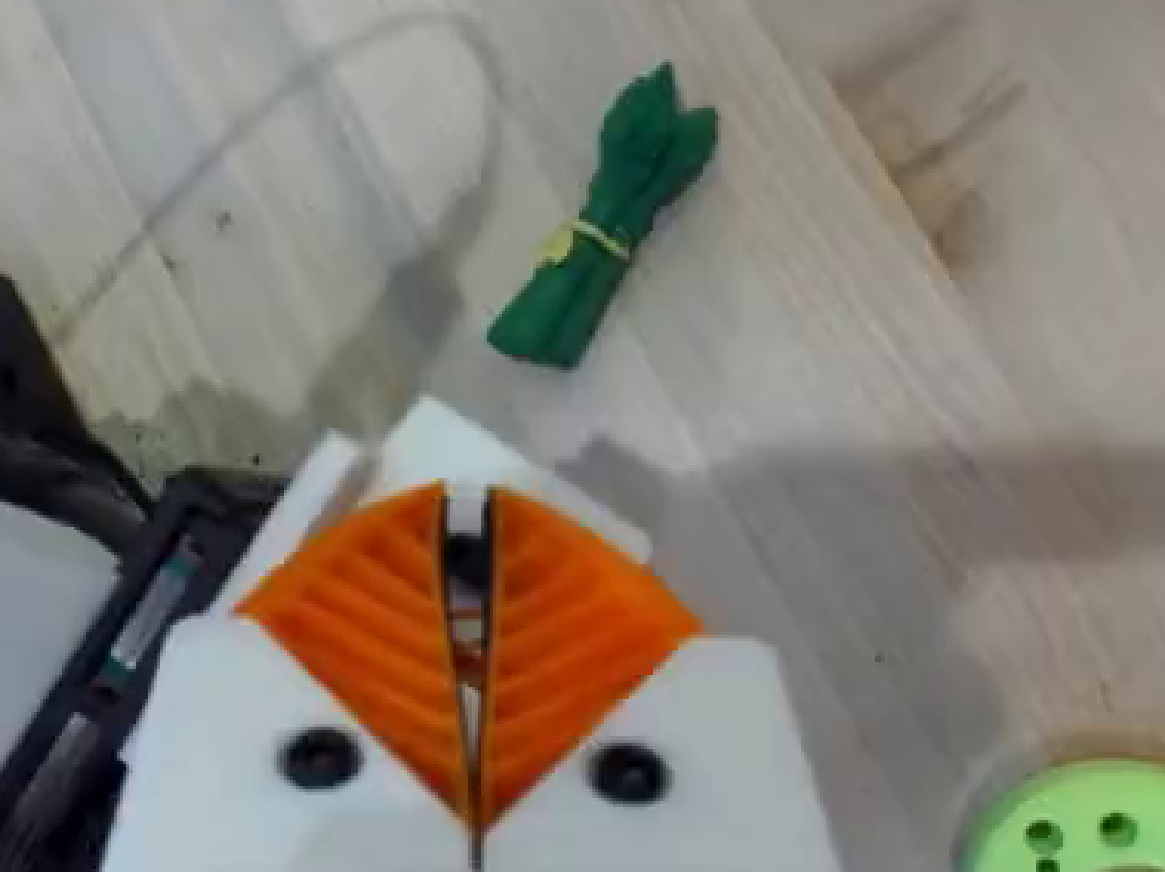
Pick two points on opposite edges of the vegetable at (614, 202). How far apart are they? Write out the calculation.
Physical size ~ 9.4 cm
Opposite edges: (514, 358), (681, 99)
Apparent size = sqrt((681 - 514)**2 + (358 - 99)**2) = 308 px
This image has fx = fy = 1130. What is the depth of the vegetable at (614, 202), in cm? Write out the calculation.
Distance = focal length * physical size / apparent size = 1130 * 9.4 / 308 = 34.5 cm
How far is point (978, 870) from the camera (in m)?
0.327
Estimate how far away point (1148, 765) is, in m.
0.321
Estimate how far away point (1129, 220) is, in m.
0.332
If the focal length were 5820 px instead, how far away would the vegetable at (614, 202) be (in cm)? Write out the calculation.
Distance = focal length * physical size / apparent size = 5820 * 9.4 / 308 = 177.6 cm
